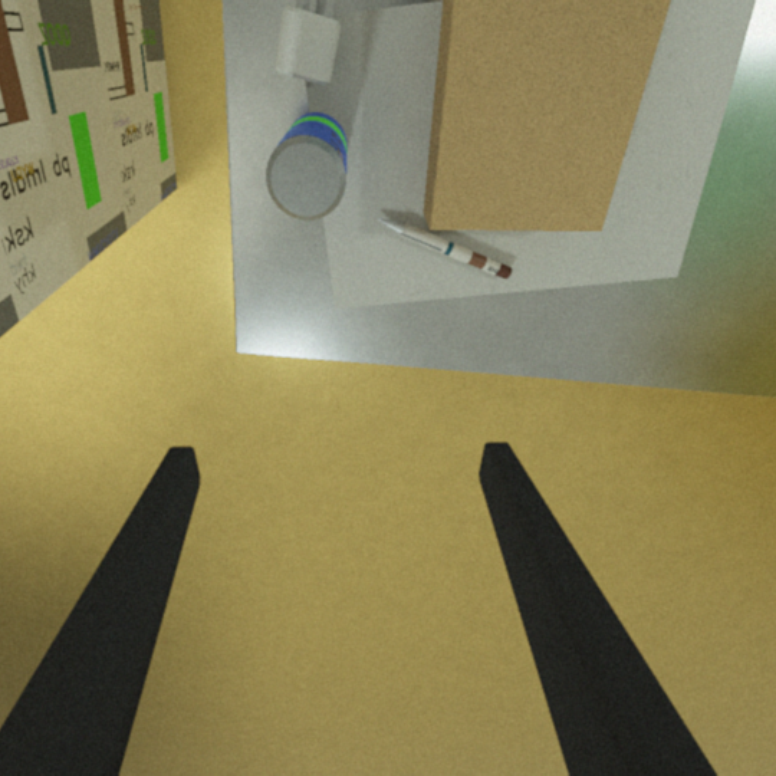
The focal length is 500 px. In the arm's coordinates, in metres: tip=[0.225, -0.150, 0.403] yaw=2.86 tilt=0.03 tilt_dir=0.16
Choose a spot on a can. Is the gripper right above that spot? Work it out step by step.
Can: pixel (309, 167)
Going straight down, the gripper lands at: (348, 160)
Error right in the image ~ -0.025 m
Error up in the image ~ 0.021 m
Image right, in the arm's axes = (cos(yaw), sin(yaw)) = (cos(2.86), sin(2.86)) = (-0.961, 0.278)
Image up, in the arm's axes = (-sin(yaw), cos(yaw)) = (-0.278, -0.961)
Move = error right * image right + error up * image up = -0.025 * (-0.961, 0.278) + 0.021 * (-0.278, -0.961) = (0.018, -0.027) m
New position = tip + move = (0.225, -0.150) + (0.018, -0.027) = (0.243, -0.177) m
Length of the move = sqrt(0.018**2 + (-0.027)**2) = 0.032 m
Lined up (within 0.02 m)? 0.032 >= 0.02, so no
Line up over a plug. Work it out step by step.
Plug: pixel (308, 42)
Going straight down, the gripper lands at: (348, 160)
Error right in the image ~ -0.029 m
Error up in the image ~ 0.086 m
Image right, in the arm's axes = (cos(yaw), sin(yaw)) = (cos(2.86), sin(2.86)) = (-0.961, 0.278)
Image up, in the arm's axes = (-sin(yaw), cos(yaw)) = (-0.278, -0.961)
Move = error right * image right + error up * image up = -0.029 * (-0.961, 0.278) + 0.086 * (-0.278, -0.961) = (0.004, -0.091) m
New position = tip + move = (0.225, -0.150) + (0.004, -0.091) = (0.229, -0.241) m
Length of the move = sqrt(0.004**2 + (-0.091)**2) = 0.091 m
Lined up before moving (within 0.02 m)? 0.091 >= 0.02, so no
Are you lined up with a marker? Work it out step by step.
Marker: pixel (449, 249)
Going straight down, the gripper lands at: (348, 160)
Error right in the image ~ 0.096 m
Error up in the image ~ -0.075 m
Image right, in the arm's axes = (cos(yaw), sin(yaw)) = (cos(2.86), sin(2.86)) = (-0.961, 0.278)
Image up, in the arm's axes = (-sin(yaw), cos(yaw)) = (-0.278, -0.961)
Move = error right * image right + error up * image up = 0.096 * (-0.961, 0.278) + (-0.075) * (-0.278, -0.961) = (-0.071, 0.099) m
New position = tip + move = (0.225, -0.150) + (-0.071, 0.099) = (0.154, -0.051) m
Length of the move = sqrt((-0.071)**2 + 0.099**2) = 0.122 m
Lined up (within 0.02 m)? 0.122 >= 0.02, so no
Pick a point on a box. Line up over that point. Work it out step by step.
Box: pixel (535, 111)
Going straight down, the gripper lands at: (348, 160)
Error right in the image ~ 0.140 m
Error up in the image ~ 0.044 m
Image right, in the arm's axes = (cos(yaw), sin(yaw)) = (cos(2.86), sin(2.86)) = (-0.961, 0.278)
Image up, in the arm's axes = (-sin(yaw), cos(yaw)) = (-0.278, -0.961)
Move = error right * image right + error up * image up = 0.140 * (-0.961, 0.278) + 0.044 * (-0.278, -0.961) = (-0.147, -0.003) m
New position = tip + move = (0.225, -0.150) + (-0.147, -0.003) = (0.078, -0.153) m
Length of the move = sqrt((-0.147)**2 + (-0.003)**2) = 0.147 m
Lined up before moving (within 0.02 m)? 0.147 >= 0.02, so no
